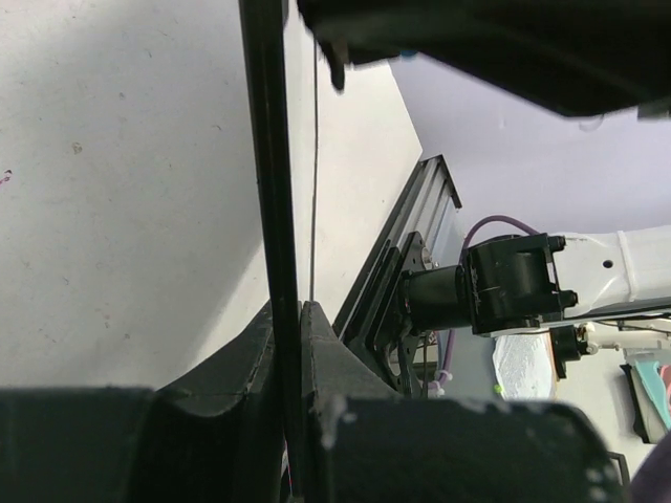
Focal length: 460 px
Along the camera's viewing axis, pixel <50, 348> is 0.173 m out.
Between pixel <256, 431> and pixel <167, 281>, the one that lies farther from the camera is pixel <167, 281>.
The camera's distance to pixel <261, 92> comes out to 0.066 m.
